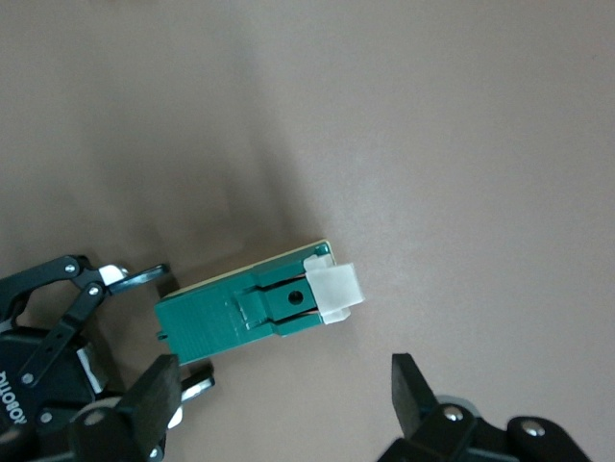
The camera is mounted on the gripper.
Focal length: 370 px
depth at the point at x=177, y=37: 249 millimeters.
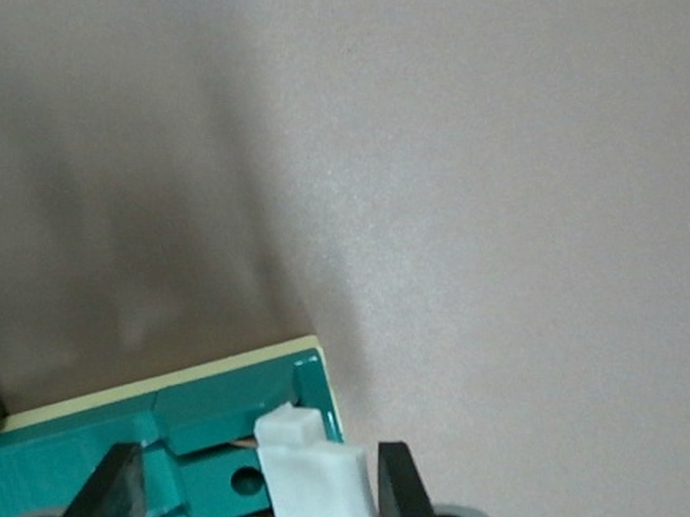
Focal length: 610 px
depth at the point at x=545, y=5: 210 millimeters.
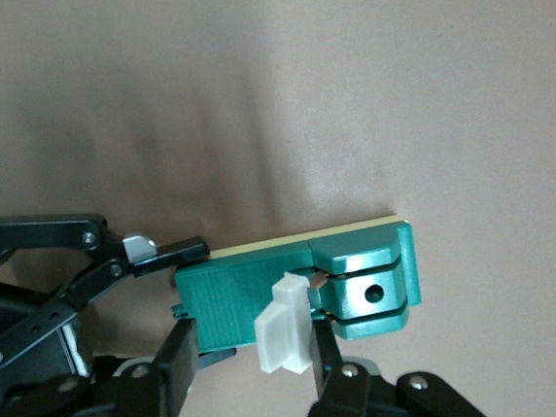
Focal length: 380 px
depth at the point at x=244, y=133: 197 millimeters.
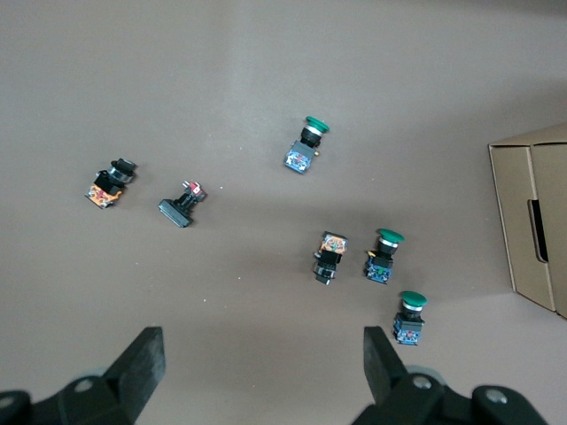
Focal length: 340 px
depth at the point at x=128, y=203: 524 millimeters.
